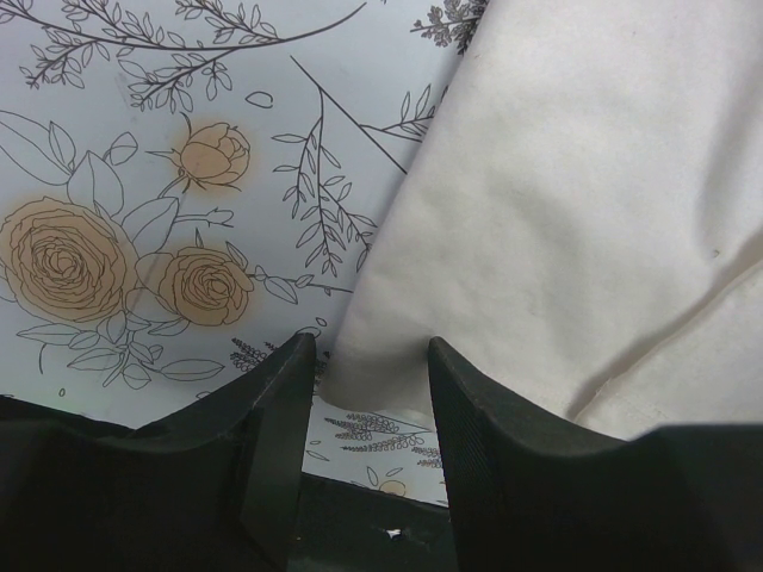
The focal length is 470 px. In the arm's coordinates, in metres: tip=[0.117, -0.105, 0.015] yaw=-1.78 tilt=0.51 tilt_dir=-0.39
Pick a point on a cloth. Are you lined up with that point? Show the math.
Cloth: pixel (576, 213)
Where the gripper would land: (367, 346)
Error right in the image ≈ 0.059 m
Error up in the image ≈ 0.043 m
Image right, in the arm's axes = (cos(yaw), sin(yaw)) = (cos(-1.78), sin(-1.78)) = (-0.208, -0.978)
Image up, in the arm's axes = (-sin(yaw), cos(yaw)) = (0.978, -0.208)
Move = error right × image right + error up × image up = 0.059 × (-0.208, -0.978) + 0.043 × (0.978, -0.208) = (0.030, -0.067) m
New position = tip + move = (0.117, -0.105) + (0.030, -0.067) = (0.147, -0.172) m
Distance to move = √(0.030² + (-0.067)²) = 0.073 m
Lined up (within 0.02 m)? 0.073 ≥ 0.02, so no
